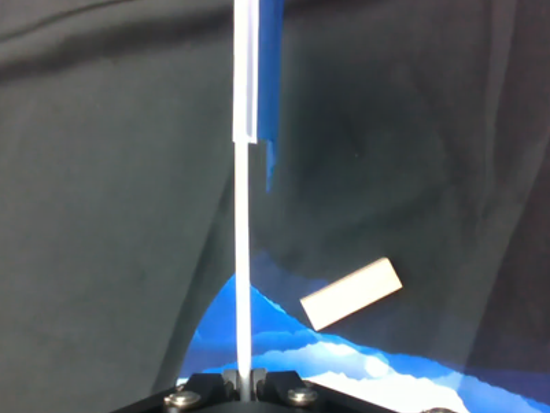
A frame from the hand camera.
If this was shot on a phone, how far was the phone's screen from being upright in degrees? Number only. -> 86
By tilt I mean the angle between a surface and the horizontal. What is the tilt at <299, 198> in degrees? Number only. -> 0
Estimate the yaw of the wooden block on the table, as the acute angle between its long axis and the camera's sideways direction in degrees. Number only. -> 26
